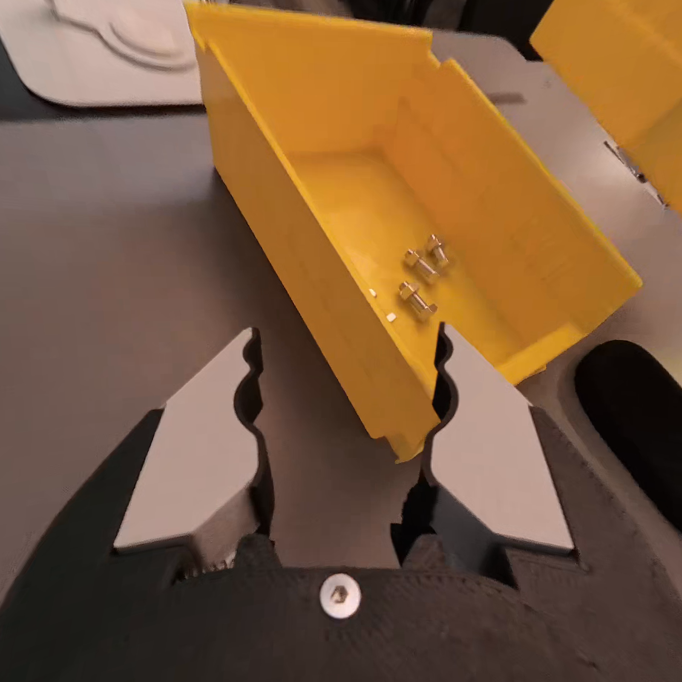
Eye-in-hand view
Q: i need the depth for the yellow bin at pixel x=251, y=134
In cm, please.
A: 20.1 cm
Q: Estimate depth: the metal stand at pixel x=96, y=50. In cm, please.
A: 31.7 cm
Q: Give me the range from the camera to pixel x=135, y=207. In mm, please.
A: 262 mm
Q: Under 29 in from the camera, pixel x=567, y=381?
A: yes
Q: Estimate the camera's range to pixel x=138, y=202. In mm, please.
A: 265 mm
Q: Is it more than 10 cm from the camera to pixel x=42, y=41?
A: yes
